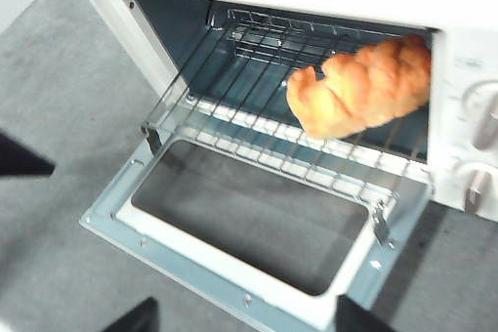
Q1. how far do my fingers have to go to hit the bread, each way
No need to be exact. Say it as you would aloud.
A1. Right by four inches; up by one inch; forward by nine inches

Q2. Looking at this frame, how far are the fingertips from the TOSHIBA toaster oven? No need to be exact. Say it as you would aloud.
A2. Twelve inches

